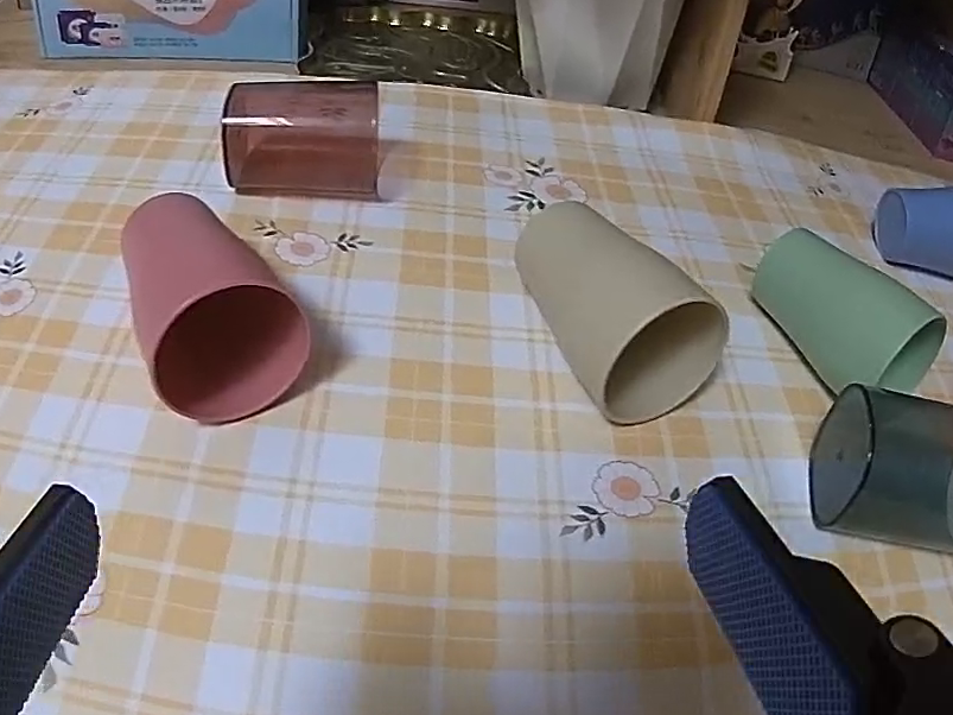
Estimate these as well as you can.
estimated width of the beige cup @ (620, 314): 67 millimetres
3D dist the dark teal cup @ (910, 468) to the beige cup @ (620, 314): 149 millimetres
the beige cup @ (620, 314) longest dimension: 120 millimetres
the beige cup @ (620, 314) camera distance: 298 millimetres
